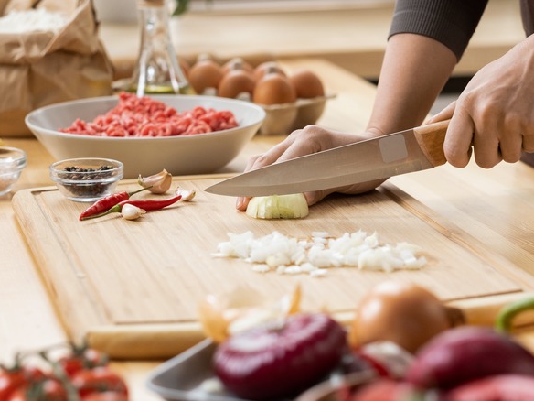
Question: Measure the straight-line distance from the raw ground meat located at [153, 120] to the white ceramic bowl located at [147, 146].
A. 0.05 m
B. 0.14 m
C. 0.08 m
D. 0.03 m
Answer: C

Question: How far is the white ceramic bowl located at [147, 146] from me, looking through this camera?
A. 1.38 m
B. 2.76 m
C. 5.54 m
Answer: A

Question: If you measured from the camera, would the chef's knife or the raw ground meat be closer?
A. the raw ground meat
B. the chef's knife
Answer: B

